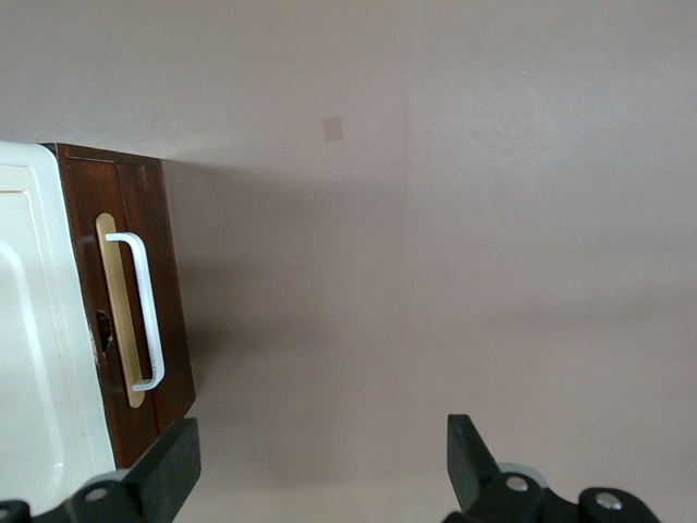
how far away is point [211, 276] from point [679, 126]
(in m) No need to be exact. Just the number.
0.66
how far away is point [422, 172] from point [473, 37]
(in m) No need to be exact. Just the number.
0.18
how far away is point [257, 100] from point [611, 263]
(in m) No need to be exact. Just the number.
0.54
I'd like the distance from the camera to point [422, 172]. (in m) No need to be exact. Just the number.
0.57
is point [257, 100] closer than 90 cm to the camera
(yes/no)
Yes.
